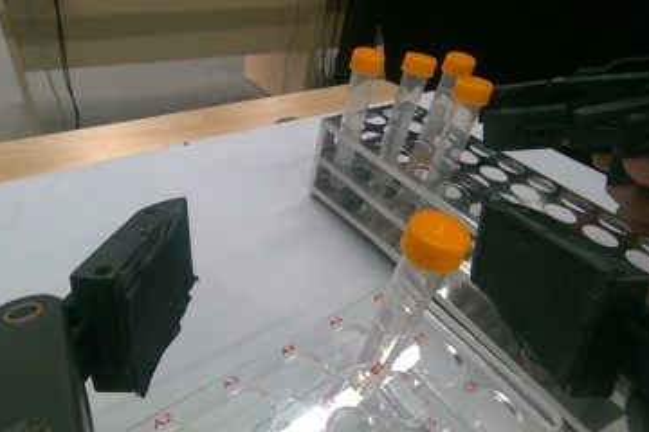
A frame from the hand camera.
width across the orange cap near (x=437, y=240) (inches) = 0.8
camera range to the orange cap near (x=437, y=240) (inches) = 5.0
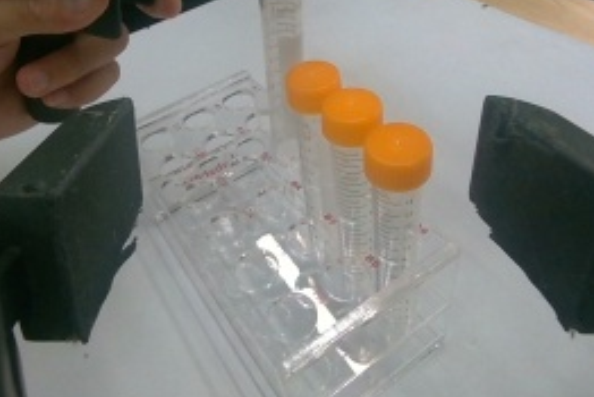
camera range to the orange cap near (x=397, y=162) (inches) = 5.7
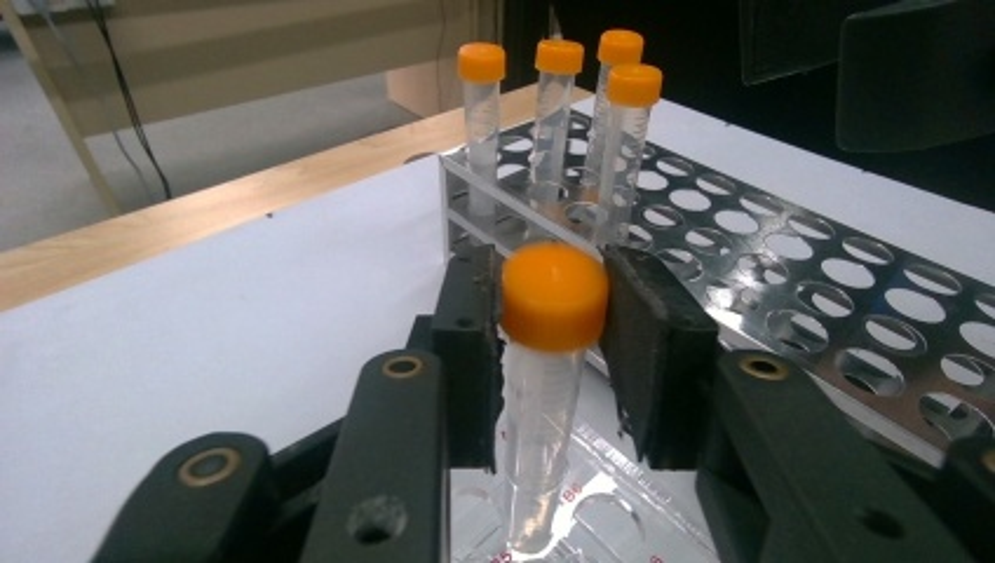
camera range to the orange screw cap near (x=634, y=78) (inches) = 7.6
